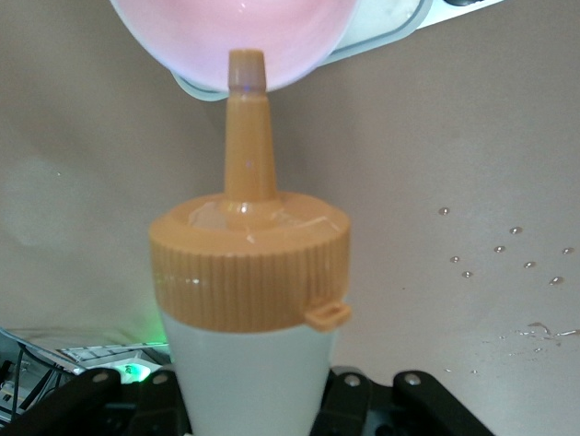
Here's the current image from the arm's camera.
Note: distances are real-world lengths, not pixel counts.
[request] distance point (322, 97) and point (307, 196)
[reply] Around 0.087m, point to point.
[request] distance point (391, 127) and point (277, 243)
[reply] Around 0.211m, point to point.
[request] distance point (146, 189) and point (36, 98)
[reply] Around 0.105m, point to point.
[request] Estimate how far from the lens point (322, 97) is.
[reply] Depth: 0.247m.
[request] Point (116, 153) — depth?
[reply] Its depth is about 0.297m.
